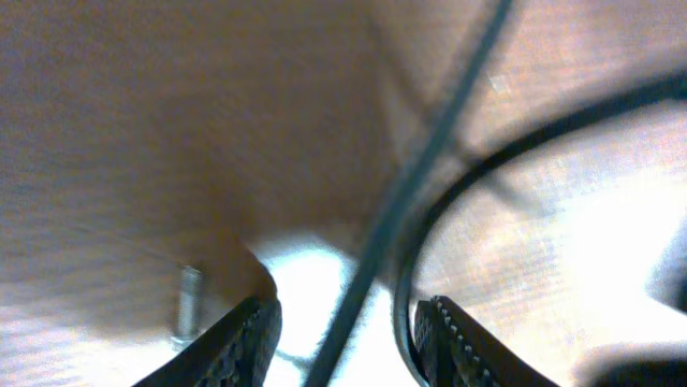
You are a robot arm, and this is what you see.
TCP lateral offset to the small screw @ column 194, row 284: left 3.7 cm
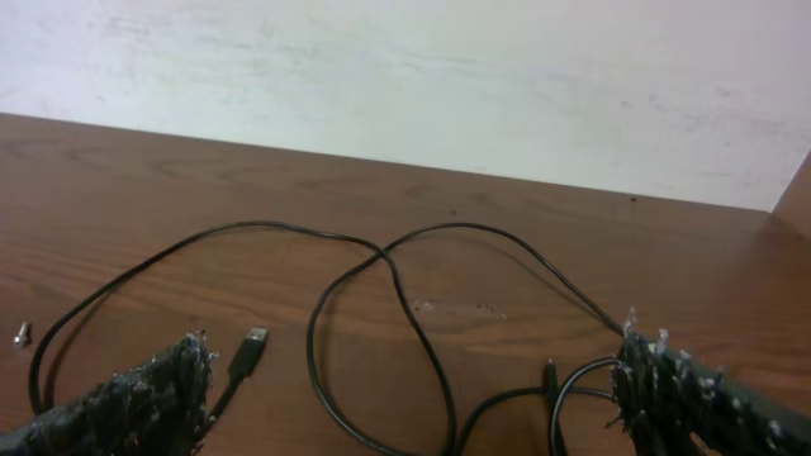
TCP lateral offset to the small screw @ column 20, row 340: left 26.1 cm
